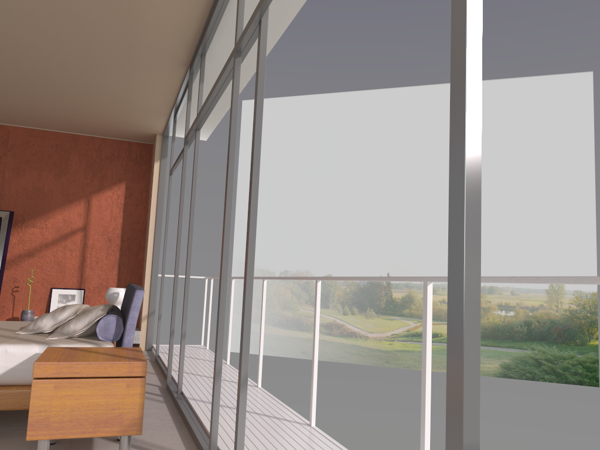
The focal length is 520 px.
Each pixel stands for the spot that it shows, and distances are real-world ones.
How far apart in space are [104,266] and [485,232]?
17.9 metres

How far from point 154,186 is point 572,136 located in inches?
765

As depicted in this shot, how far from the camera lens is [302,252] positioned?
24.7 meters

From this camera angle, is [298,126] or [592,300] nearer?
[592,300]

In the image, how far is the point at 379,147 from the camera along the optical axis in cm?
2407

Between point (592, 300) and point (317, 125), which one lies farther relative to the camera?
point (317, 125)

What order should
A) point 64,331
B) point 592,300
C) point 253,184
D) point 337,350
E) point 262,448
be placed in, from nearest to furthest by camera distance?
point 253,184
point 262,448
point 64,331
point 592,300
point 337,350

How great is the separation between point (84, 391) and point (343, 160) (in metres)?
22.4

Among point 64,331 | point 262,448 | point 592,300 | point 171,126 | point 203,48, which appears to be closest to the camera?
point 262,448

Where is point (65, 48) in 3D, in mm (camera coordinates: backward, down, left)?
(-4952, -1683, 2236)

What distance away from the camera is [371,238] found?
23.7m

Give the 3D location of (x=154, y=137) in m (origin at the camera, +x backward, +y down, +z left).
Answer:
(-7.95, -1.33, 2.23)

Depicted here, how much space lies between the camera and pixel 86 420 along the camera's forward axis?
271cm

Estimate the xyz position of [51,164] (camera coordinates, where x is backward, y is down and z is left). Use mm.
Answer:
(-7726, -902, 3690)

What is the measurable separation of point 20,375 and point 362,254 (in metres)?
21.0

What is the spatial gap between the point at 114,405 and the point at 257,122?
1.67 metres

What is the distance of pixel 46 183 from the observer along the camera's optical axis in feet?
25.2

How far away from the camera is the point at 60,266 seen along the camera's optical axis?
25.1ft

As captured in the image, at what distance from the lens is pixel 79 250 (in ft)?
25.4

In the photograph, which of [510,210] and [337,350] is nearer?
[510,210]

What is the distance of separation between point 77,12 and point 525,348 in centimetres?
2111

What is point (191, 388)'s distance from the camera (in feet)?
15.0

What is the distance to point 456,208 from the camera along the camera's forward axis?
3.15ft
